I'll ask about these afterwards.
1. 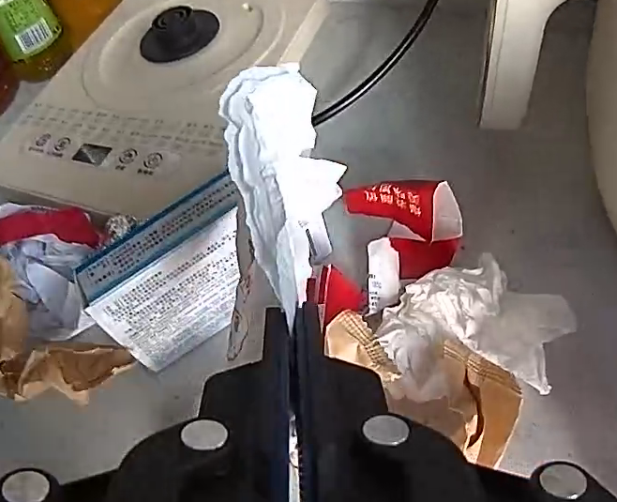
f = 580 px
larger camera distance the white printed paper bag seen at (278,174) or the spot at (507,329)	The spot at (507,329).
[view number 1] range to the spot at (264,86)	13.8 cm.
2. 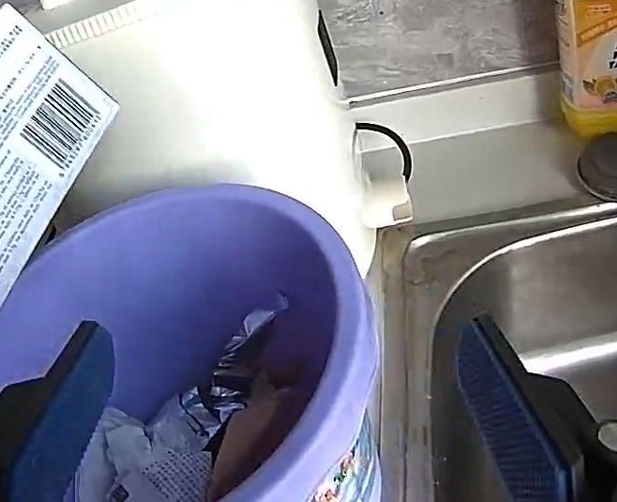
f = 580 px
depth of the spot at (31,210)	19.2 cm.
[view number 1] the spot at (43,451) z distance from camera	24.3 cm.
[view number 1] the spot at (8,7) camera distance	35.9 cm.
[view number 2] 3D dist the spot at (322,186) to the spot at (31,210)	19.7 cm.
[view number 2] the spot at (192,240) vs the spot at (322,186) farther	The spot at (322,186).
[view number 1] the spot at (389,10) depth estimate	38.0 cm.
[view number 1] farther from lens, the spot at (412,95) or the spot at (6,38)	The spot at (6,38).
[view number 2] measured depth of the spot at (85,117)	20.5 cm.
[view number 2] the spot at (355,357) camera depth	18.4 cm.
